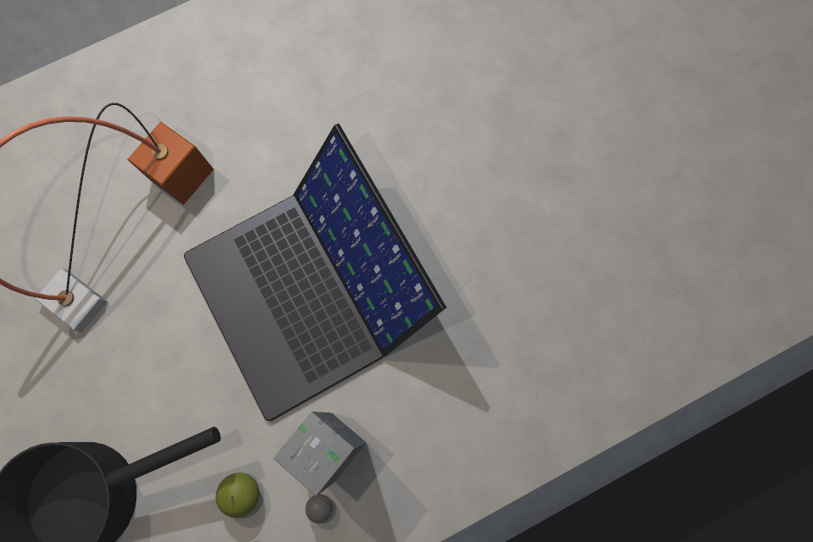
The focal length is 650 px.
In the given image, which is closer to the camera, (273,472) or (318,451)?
(318,451)

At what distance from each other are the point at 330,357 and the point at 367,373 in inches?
2.44

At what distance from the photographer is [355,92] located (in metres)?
1.114

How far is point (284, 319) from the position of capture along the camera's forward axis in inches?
39.98

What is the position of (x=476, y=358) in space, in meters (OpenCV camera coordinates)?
(0.109, 0.137, 1.011)

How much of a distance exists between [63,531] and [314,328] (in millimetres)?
472

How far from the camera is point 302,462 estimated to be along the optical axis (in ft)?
2.598

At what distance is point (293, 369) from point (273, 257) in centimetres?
18.1

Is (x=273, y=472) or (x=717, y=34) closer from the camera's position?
(x=273, y=472)

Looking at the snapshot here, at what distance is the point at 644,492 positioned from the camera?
1567 millimetres

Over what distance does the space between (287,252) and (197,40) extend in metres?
0.429

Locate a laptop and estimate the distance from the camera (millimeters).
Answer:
(314,284), 1028 millimeters

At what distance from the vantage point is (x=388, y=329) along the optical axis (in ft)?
3.172

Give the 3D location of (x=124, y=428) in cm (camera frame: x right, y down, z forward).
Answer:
(-43.2, 24.2, 99.5)

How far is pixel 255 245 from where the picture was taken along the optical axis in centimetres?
104.3

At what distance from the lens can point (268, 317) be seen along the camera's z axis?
3.339ft

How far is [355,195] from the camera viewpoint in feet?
3.052
